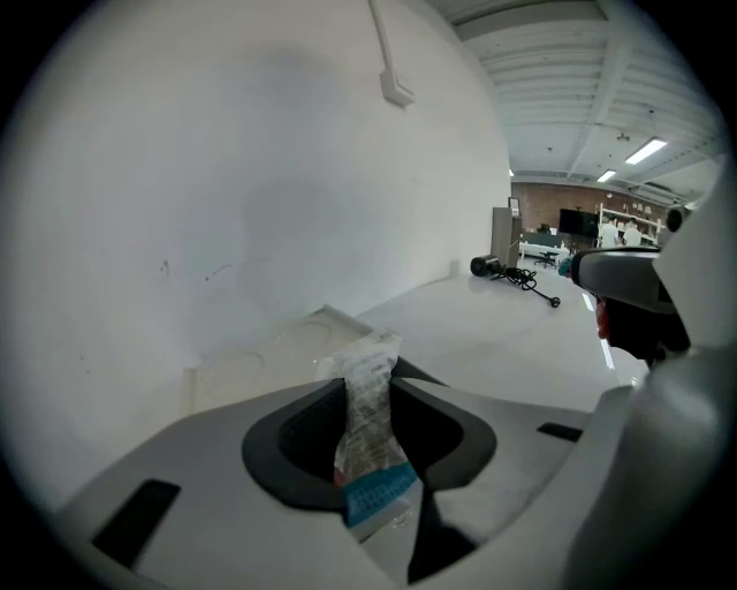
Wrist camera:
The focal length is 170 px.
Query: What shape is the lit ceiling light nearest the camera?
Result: A long, thin rectangle
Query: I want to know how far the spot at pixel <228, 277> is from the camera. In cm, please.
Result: 22.8
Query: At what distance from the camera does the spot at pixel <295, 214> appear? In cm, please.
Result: 27.1
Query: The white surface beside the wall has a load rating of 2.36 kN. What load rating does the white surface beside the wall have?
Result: The white surface beside the wall has a load rating of 2.36 kN.
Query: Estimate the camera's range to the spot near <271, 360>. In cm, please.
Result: 20.2
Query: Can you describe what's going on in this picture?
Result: A gripper with black-padded jaws holds a crinkled clear plastic packet with a blue section over a white surface beside a white wall. A black object with a cable lies farther along the surface. In the background is a large room with ceiling lights, a dark screen, shelves and people in white tops.
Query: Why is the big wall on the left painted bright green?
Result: The wall on the left isn't green; it is white.
